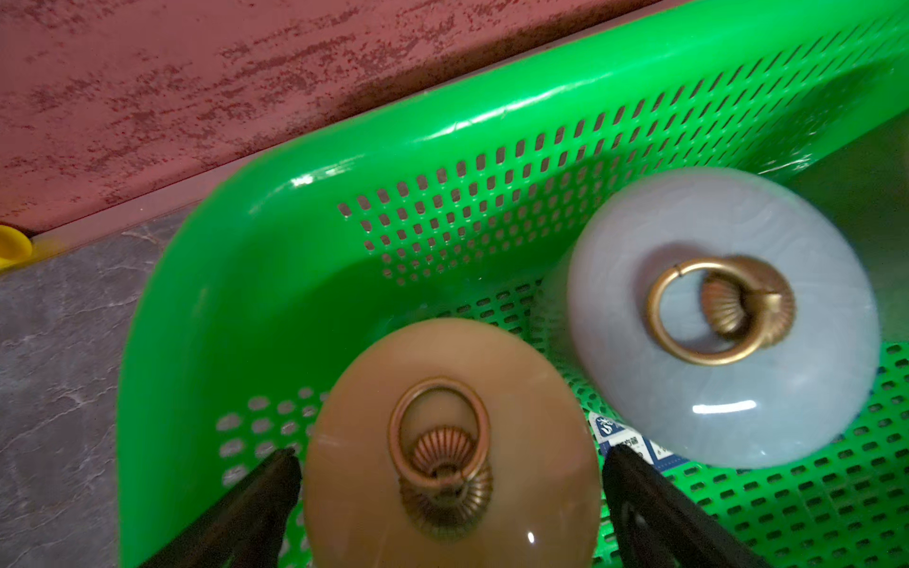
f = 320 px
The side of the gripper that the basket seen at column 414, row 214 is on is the left.
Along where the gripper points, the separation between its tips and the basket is 6cm.
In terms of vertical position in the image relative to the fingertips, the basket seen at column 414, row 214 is further up.
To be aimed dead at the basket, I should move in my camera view up.
